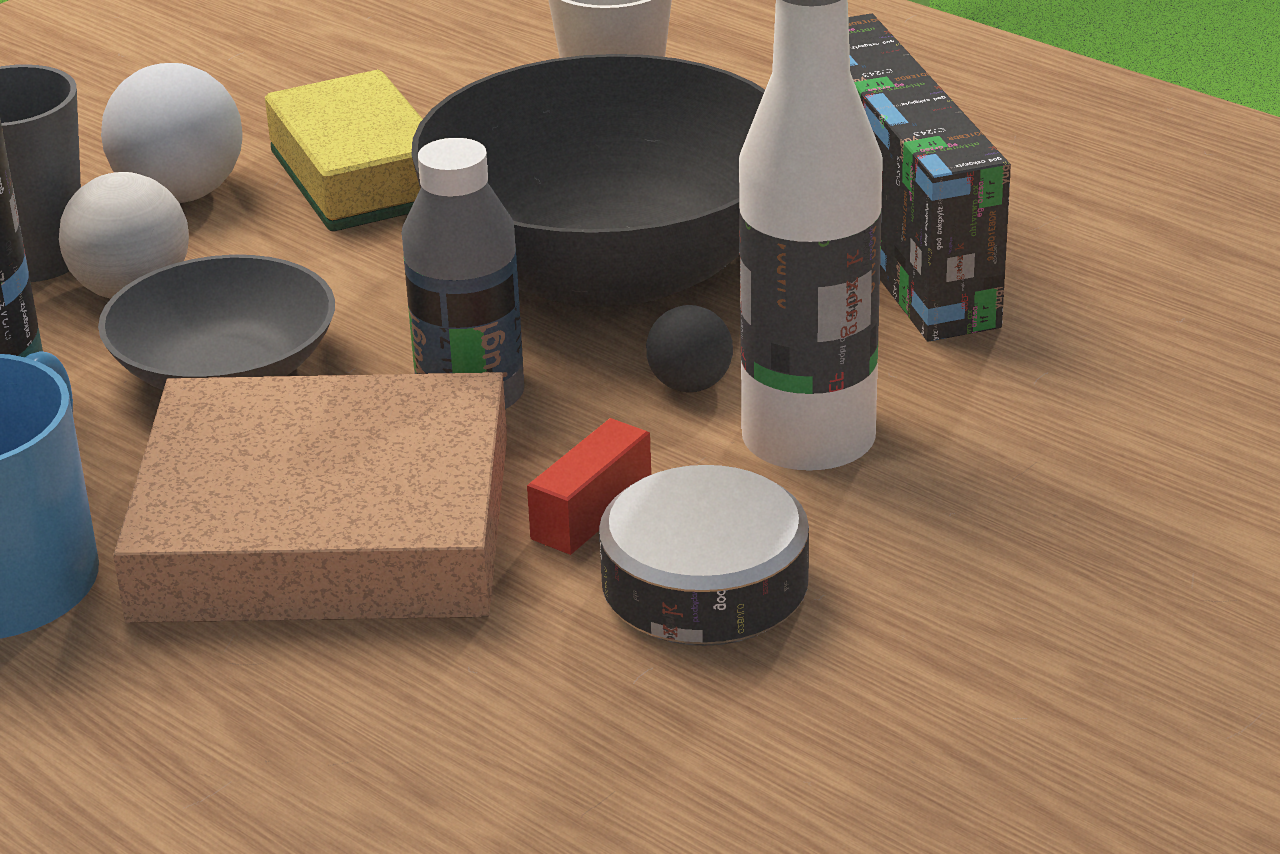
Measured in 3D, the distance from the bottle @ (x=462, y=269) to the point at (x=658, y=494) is 14.8 centimetres.
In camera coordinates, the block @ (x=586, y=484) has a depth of 109.2 centimetres.
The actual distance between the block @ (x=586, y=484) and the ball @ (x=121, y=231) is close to 29.6 centimetres.
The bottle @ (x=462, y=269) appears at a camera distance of 114.6 centimetres.
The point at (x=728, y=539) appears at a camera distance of 104.6 centimetres.
